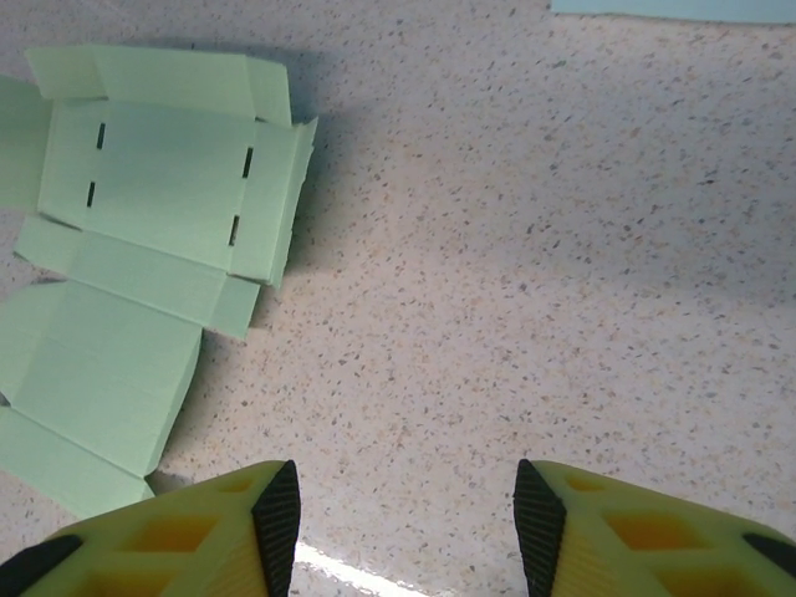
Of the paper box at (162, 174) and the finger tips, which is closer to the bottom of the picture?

the finger tips

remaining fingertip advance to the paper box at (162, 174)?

29.4 cm

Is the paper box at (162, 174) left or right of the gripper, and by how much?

left by 17.9 cm

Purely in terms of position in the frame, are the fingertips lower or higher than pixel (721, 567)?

higher

